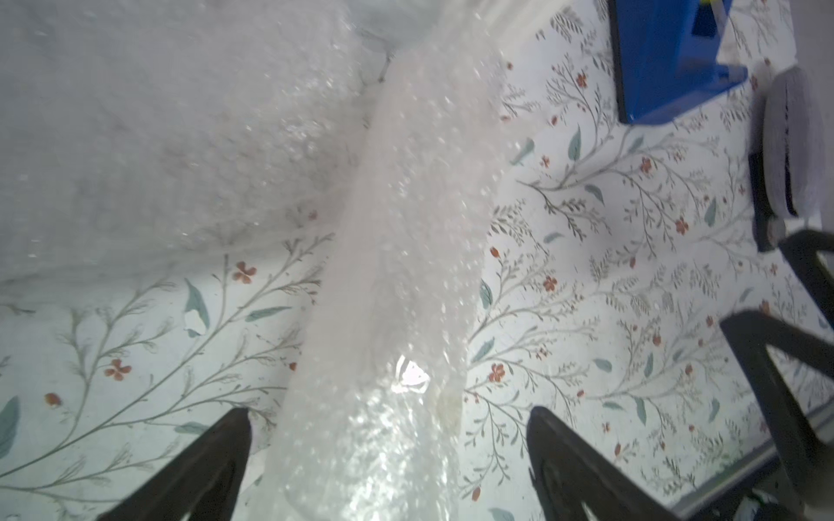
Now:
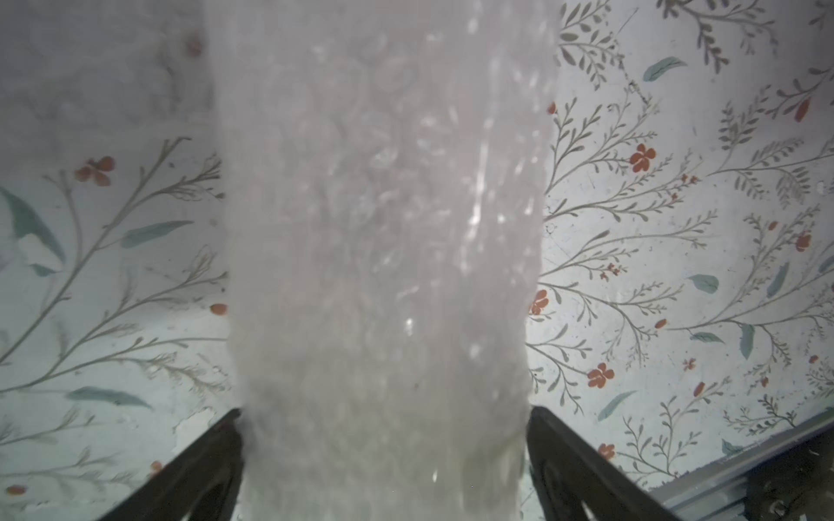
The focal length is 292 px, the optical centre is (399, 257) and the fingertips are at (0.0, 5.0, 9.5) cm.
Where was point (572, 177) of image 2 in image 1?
[511, 292]
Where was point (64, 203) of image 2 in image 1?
[220, 292]
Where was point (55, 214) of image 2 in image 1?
[213, 299]
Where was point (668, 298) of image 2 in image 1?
[582, 375]
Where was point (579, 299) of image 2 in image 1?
[524, 372]
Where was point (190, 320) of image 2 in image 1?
[274, 374]
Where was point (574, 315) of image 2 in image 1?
[522, 383]
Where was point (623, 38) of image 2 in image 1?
[530, 222]
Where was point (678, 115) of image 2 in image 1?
[565, 261]
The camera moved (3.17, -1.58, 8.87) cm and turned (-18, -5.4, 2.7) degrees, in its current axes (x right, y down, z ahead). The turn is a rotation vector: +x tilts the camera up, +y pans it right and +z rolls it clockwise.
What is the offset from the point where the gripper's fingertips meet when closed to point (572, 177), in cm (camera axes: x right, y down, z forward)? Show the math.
In image 1: (511, 292)
Lens distortion: small
With the camera's turn undone = (511, 292) rotated by (18, 5.4, -2.7) degrees = (545, 192)
Shift in x = 545 - 572 = -27 px
Pixels from centre = 545 - 399 = 146 px
Depth = (focal length × move right - pixels from centre × move ahead) / shift = (292 × 3.17 - 146 × 8.87) / (-27) = (925.64 - 1295.02) / (-27) = -369.38 / (-27) = 13.7 cm
Right of the camera ≈ 8.2 cm
Down from the camera ≈ -3.5 cm
Offset = (right, down, depth) - fingertips = (8.2, -3.5, 13.7) - (0.0, 5.0, 9.5) = (8.2, -8.5, 4.2) cm
Would the fingertips close on that exact spot? no
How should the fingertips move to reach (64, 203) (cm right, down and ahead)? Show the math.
In image 1: (220, 292)
Lens distortion: small
With the camera's turn undone = (220, 292) rotated by (18, 5.4, -2.7) degrees = (254, 207)
Shift in x = 254 - 64 = 190 px
Pixels from centre = 254 - 399 = -145 px
Depth = (focal length × move right - pixels from centre × move ahead) / shift = (292 × 3.17 - (-145) × 8.87) / 190 = (925.64 - (-1286.15)) / 190 = 2211.79 / 190 = 11.6 cm
Right of the camera = (x - centre x) × depth / focal length = (64 - 399) × 11.6 / 292 = -13.3 cm
Down from the camera = (y - centre y) × depth / focal length = (203 - 257) × 11.6 / 292 = -2.1 cm
Offset = (right, down, depth) - fingertips = (-13.3, -2.1, 11.6) - (0.0, 5.0, 9.5) = (-13.3, -7.1, 2.1) cm
Would the fingertips close on that exact spot? no
